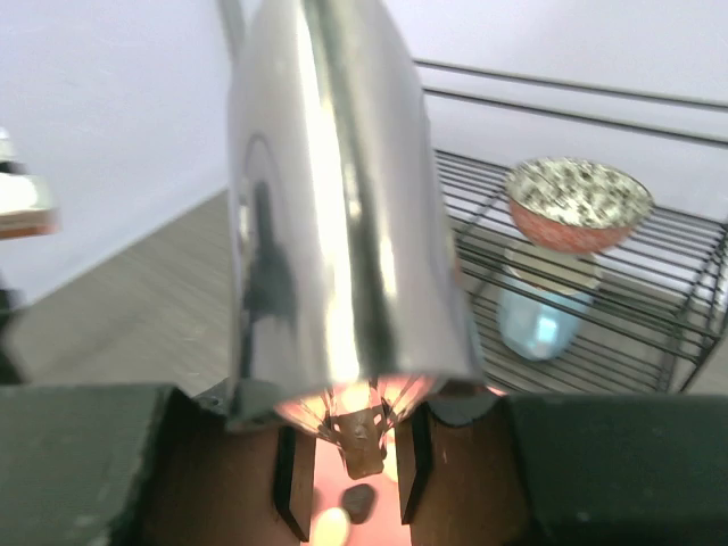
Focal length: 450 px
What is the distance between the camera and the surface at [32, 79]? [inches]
~22.7 inches

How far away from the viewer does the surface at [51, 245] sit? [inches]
~26.4 inches

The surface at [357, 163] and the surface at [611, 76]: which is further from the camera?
the surface at [611, 76]

